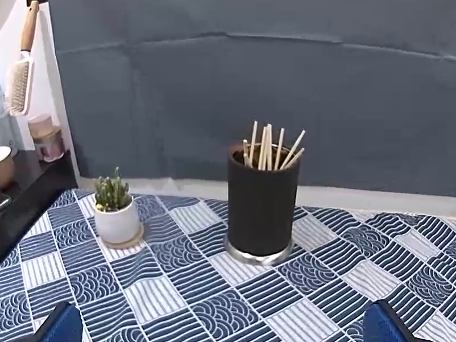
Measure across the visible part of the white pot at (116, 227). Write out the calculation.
Physical size ≈ 7.3 cm
Edge pixels: (97, 229), (138, 217)
Apparent size = √((138 − 97)² + (229 − 217)²) = 43 px
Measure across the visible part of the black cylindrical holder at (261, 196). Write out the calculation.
Physical size ≈ 9.9 cm
Edge pixels: (228, 202), (293, 209)
Apparent size = √((293 − 228)² + (209 − 202)²) = 65 px
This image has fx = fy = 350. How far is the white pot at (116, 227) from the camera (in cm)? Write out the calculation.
Depth = focal length × physical size ÷ apparent size = 350 × 7.3 ÷ 43 = 59.4 cm
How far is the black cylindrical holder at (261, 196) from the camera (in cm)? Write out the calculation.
Depth = focal length × physical size ÷ apparent size = 350 × 9.9 ÷ 65 = 53.3 cm
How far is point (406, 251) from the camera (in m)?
0.544
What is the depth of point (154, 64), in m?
0.635
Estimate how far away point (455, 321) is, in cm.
41.2
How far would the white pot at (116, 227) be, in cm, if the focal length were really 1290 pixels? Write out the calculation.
Depth = focal length × physical size ÷ apparent size = 1290 × 7.3 ÷ 43 = 219.0 cm
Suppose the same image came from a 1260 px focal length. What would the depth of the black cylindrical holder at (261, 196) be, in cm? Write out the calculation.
Depth = focal length × physical size ÷ apparent size = 1260 × 9.9 ÷ 65 = 191.9 cm
